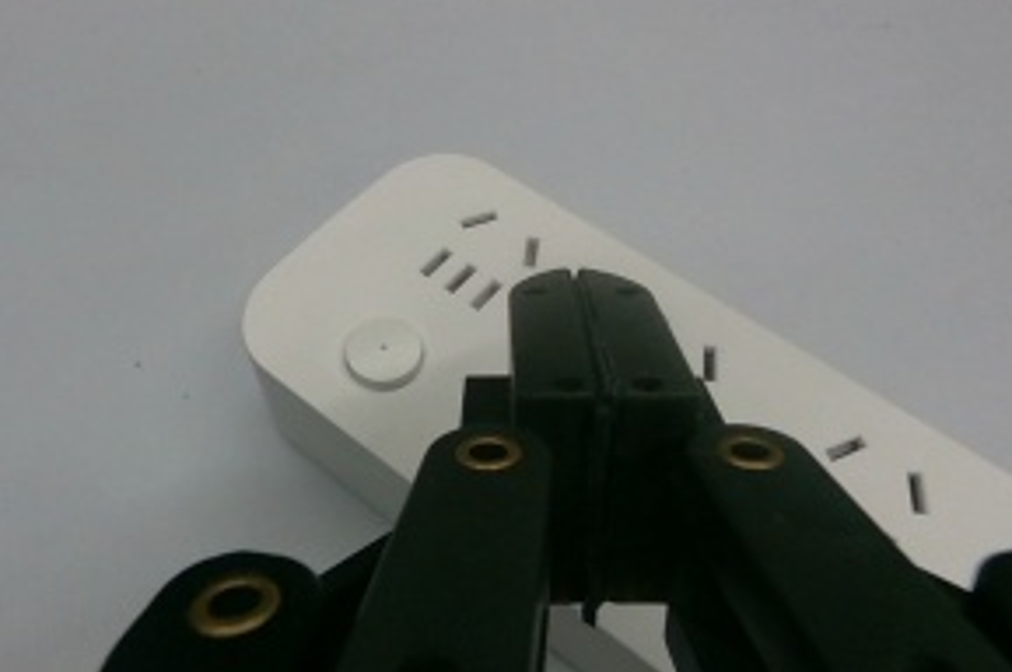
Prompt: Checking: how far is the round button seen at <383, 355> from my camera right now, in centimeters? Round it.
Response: ~14cm

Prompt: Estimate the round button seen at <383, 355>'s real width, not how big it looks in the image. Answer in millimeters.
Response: ~14mm

